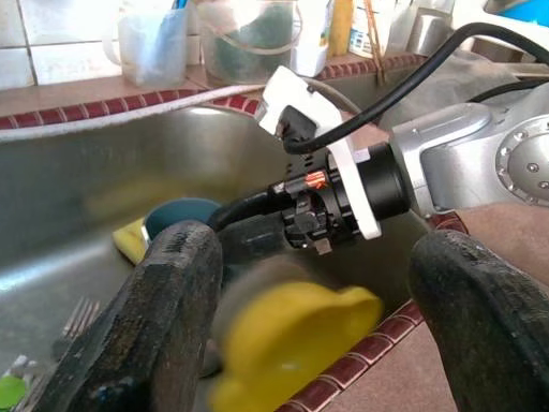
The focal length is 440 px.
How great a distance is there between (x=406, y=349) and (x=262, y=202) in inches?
4.53

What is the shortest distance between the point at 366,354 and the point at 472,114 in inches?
5.54

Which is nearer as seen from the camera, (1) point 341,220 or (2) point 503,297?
(2) point 503,297

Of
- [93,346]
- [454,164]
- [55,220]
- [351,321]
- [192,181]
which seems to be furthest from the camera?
[192,181]

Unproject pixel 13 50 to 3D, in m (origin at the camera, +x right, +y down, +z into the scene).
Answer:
(-0.241, -0.143, 0.405)

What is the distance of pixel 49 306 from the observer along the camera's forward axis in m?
0.40

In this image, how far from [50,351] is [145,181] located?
183 millimetres

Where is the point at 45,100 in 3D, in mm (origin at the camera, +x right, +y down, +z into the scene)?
(-211, -98, 404)

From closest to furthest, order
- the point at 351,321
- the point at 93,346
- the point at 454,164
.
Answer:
the point at 93,346 → the point at 454,164 → the point at 351,321

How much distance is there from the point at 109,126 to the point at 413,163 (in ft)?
0.91

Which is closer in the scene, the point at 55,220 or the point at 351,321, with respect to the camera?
the point at 351,321

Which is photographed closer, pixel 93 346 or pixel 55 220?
pixel 93 346

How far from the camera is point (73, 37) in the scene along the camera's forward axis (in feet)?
1.43

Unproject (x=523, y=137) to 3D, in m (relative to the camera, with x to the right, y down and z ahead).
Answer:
(0.123, -0.034, 0.209)

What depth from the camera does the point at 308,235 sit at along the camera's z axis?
0.817ft

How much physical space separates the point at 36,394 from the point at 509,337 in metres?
0.36

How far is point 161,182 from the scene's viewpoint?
473 millimetres

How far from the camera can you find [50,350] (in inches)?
14.52

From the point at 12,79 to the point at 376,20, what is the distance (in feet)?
1.62

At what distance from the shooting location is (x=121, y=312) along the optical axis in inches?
2.63

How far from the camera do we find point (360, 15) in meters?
0.65

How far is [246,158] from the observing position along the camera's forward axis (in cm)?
47.0

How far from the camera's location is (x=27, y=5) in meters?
0.40
